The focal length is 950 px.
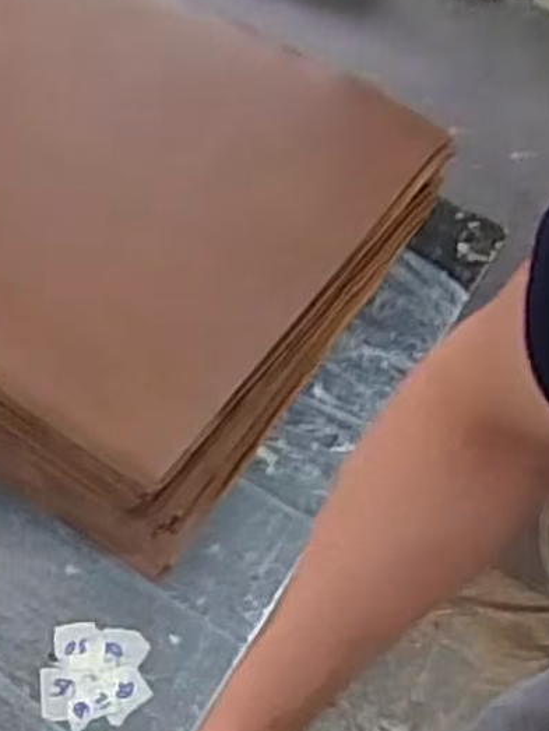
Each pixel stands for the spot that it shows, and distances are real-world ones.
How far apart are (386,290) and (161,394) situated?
313 millimetres

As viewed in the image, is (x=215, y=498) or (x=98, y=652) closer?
(x=98, y=652)

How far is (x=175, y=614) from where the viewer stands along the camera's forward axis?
35.04 inches

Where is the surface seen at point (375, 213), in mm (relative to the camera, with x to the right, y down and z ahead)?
(114, -173, 1129)

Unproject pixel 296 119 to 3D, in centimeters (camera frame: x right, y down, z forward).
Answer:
(2.4, -28.4, 114.2)

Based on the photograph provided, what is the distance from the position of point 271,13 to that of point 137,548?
1.890 m

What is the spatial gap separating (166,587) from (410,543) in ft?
1.466

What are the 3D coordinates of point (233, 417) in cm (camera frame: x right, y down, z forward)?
(-4.0, 5.1, 93.1)

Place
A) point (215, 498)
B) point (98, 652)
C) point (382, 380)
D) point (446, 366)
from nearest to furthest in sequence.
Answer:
point (446, 366) < point (98, 652) < point (215, 498) < point (382, 380)

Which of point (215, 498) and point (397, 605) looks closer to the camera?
point (397, 605)

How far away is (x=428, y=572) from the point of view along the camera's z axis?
1.690 ft

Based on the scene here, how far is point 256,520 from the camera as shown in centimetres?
95.6

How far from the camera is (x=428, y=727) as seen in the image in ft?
4.405

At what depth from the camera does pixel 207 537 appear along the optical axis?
934 mm

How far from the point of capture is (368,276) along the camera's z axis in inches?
43.15

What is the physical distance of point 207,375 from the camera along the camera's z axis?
1050mm

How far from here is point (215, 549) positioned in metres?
0.929

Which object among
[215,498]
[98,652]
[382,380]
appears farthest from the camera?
[382,380]

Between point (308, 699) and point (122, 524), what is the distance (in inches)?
16.31

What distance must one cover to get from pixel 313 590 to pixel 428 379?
13.0 centimetres

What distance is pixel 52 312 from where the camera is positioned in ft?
3.385

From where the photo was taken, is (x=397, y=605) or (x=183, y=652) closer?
(x=397, y=605)

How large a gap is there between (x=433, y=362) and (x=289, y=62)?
749mm
